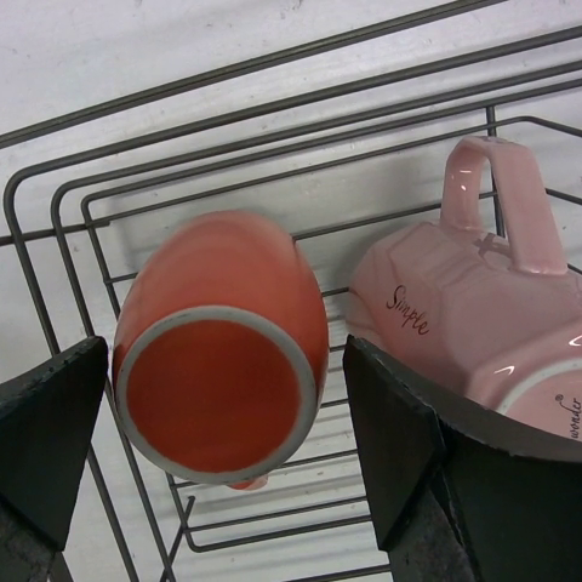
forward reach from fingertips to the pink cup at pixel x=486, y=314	0.006 m
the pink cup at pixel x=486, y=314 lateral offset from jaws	0.078 m to the right
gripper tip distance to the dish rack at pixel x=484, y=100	0.193 m
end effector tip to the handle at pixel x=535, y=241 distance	0.106 m
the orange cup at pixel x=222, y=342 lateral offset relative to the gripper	0.001 m to the right
